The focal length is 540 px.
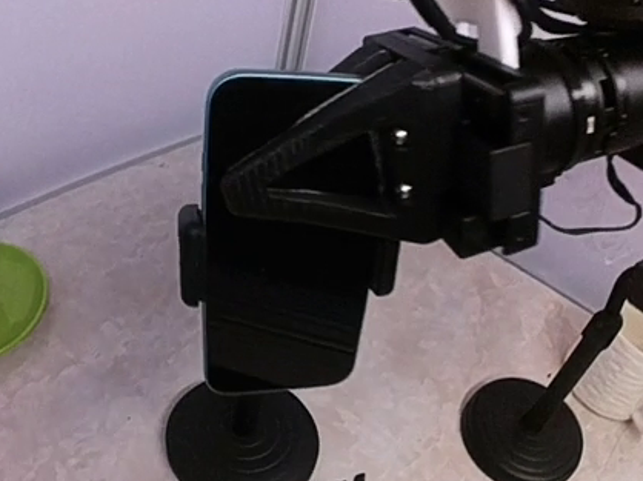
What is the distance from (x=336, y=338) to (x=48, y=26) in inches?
17.75

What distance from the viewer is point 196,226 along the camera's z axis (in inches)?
8.02

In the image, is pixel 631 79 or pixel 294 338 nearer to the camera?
pixel 631 79

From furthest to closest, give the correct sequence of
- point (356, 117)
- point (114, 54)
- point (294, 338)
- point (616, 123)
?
1. point (114, 54)
2. point (294, 338)
3. point (616, 123)
4. point (356, 117)

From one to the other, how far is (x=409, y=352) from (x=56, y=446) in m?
0.311

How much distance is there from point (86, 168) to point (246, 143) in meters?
0.501

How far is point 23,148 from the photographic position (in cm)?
53.0

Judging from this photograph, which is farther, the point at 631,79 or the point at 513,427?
the point at 513,427

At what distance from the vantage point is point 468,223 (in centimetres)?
18.3

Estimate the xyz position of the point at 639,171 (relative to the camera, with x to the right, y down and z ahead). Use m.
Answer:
(0.366, -0.080, 0.550)

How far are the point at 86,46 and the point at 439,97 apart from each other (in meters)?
0.489

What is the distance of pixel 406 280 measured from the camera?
56.3 cm

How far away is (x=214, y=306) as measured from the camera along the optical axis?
22.5cm

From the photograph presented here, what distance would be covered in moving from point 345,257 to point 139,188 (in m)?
0.446

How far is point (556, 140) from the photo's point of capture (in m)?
0.198

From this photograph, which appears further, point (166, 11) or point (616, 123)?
point (166, 11)

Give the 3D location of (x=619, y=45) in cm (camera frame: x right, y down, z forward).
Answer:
(12.6, -8.3, 19.7)

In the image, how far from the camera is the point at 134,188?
60.3cm

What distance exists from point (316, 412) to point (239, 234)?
0.249 metres

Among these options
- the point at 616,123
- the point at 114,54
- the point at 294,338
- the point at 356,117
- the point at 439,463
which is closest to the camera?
the point at 356,117

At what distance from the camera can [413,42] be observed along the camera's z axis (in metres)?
0.203

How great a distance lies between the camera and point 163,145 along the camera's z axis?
2.302 ft

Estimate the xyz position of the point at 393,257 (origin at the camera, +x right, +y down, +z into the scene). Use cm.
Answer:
(3.0, 0.7, 22.7)
